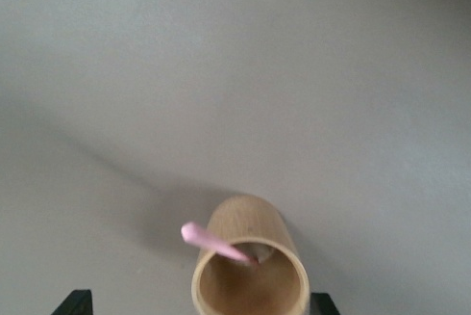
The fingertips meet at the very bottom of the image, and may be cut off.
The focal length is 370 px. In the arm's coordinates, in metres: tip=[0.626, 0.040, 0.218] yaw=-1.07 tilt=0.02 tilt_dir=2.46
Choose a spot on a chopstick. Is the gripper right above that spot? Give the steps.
Chopstick: at (217, 246)
Where the gripper would land: (214, 236)
Offset right in the picture ≈ 0.002 m
Offset up in the picture ≈ -0.006 m
Picture right, in the arm's axes = (cos(yaw), sin(yaw)) = (cos(-1.07), sin(-1.07)) = (0.480, -0.877)
Picture up, in the arm's axes = (-sin(yaw), cos(yaw)) = (0.877, 0.480)
Move = offset right · picture right + offset up · picture up = 0.002 · (0.480, -0.877) + (-0.006) · (0.877, 0.480) = (-0.004, -0.005) m
Goal = tip + move = (0.626, 0.040) + (-0.004, -0.005) = (0.622, 0.035) m
Length of the move = √((-0.004)² + (-0.005)²) = 0.006 m
Lined up (within 0.02 m)? 0.006 < 0.02, so yes
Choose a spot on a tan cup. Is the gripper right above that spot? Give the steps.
Tan cup: at (252, 270)
Where the gripper would land: (214, 236)
Offset right in the picture ≈ 0.031 m
Offset up in the picture ≈ -0.069 m
Picture right, in the arm's axes = (cos(yaw), sin(yaw)) = (cos(-1.07), sin(-1.07)) = (0.480, -0.877)
Picture up, in the arm's axes = (-sin(yaw), cos(yaw)) = (0.877, 0.480)
Move = offset right · picture right + offset up · picture up = 0.031 · (0.480, -0.877) + (-0.069) · (0.877, 0.480) = (-0.046, -0.060) m
Goal = tip + move = (0.626, 0.040) + (-0.046, -0.060) = (0.580, -0.020) m
Length of the move = √((-0.046)² + (-0.060)²) = 0.076 m
Lined up (within 0.02 m)? 0.076 ≥ 0.02, so no
